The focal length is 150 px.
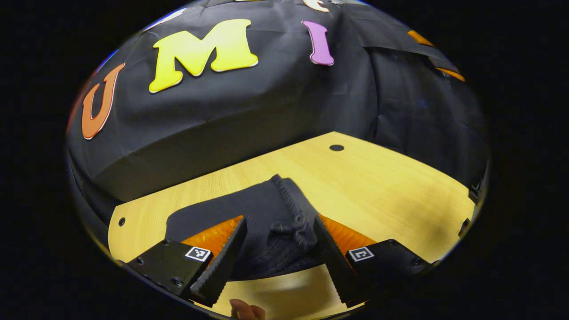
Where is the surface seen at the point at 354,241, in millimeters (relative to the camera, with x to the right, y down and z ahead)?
(56, 70, 85)

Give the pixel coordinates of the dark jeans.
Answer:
(262, 213)

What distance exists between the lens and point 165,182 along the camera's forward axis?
35.3 centimetres

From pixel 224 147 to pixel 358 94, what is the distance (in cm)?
60.0

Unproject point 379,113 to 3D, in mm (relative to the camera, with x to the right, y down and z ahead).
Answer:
(468, -274, 539)

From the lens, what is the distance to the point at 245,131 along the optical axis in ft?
1.401

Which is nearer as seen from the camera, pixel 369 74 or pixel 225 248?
pixel 225 248

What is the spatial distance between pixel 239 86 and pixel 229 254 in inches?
16.94

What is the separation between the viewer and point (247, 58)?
0.990ft

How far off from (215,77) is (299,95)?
0.288 metres

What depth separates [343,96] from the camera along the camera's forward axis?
1.650ft

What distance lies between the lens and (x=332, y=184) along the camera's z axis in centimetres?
28.0

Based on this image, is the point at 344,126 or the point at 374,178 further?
the point at 344,126

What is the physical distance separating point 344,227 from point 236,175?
33.6 centimetres

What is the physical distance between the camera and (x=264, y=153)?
0.502 m

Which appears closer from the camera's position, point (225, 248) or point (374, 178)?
point (225, 248)

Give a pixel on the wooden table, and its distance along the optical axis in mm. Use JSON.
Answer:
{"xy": [382, 187], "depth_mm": 236}

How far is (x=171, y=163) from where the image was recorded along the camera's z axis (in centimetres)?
34.1

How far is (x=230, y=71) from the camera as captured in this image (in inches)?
11.92
